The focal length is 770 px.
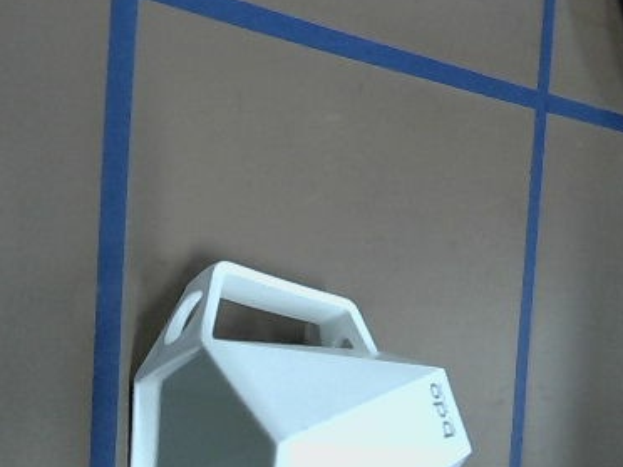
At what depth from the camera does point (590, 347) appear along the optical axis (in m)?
0.458

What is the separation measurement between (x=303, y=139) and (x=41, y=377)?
13.9cm

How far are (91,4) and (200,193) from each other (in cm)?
7.4

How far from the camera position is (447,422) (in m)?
0.285

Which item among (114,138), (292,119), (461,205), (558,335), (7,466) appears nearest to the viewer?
(7,466)

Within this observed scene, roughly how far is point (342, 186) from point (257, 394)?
12.7 cm

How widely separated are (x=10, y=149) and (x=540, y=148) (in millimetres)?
280

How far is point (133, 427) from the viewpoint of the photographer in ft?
0.876

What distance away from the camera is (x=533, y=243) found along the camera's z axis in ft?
1.377

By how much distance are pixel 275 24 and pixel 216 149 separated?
57mm

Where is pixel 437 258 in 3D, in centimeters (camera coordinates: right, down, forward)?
(6.0, 1.2, 37.1)

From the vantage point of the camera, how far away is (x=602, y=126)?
0.457 meters

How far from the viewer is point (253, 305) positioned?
29.7 cm

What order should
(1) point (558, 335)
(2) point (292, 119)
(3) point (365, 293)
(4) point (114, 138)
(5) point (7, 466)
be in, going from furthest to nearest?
(1) point (558, 335) → (3) point (365, 293) → (2) point (292, 119) → (4) point (114, 138) → (5) point (7, 466)

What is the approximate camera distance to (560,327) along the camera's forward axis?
17.26 inches

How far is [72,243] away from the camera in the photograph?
0.832ft

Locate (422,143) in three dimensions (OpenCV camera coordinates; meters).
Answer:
(0.050, -0.041, 0.362)

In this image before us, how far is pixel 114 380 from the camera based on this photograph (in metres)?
0.263

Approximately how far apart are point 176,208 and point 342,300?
7.6 cm

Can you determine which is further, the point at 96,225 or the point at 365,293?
the point at 365,293

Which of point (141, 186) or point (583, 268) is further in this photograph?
point (583, 268)

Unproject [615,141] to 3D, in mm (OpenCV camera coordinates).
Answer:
(176, -53, 467)
